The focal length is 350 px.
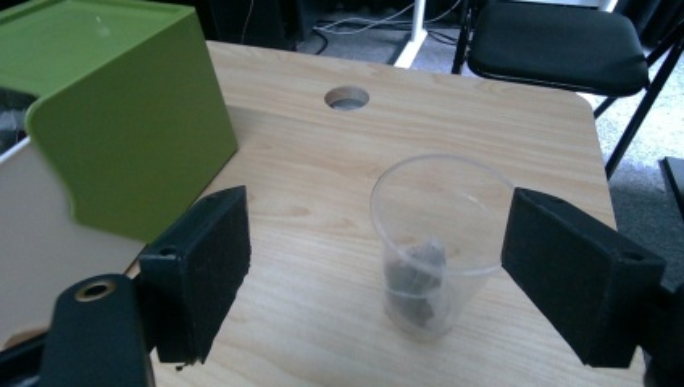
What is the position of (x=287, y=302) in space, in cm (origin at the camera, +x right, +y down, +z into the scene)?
(-3.5, 7.1, 22.9)

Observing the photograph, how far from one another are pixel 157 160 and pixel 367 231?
15.7 cm

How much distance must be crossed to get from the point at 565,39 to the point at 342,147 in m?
0.767

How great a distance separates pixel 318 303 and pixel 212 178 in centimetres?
15.1

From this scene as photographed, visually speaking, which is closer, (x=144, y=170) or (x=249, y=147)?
(x=144, y=170)

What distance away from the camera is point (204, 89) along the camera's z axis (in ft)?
0.884

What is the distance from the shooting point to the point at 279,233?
0.267 meters

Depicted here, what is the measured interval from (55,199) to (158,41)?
112 mm

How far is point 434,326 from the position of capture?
195mm

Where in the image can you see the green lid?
(121, 113)

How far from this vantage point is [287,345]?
21.0 centimetres

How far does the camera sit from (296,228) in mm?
270

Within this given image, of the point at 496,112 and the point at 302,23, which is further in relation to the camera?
the point at 302,23

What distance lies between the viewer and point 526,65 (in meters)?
0.750

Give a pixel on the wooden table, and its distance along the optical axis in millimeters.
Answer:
(323,162), 320 millimeters

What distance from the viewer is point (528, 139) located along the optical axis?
32.9 centimetres

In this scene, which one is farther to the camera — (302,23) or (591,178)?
(302,23)

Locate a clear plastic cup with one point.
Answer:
(439, 242)

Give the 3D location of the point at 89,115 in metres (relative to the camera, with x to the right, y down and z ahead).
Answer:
(-0.137, -0.042, 0.189)

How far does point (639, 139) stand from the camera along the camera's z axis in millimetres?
1212
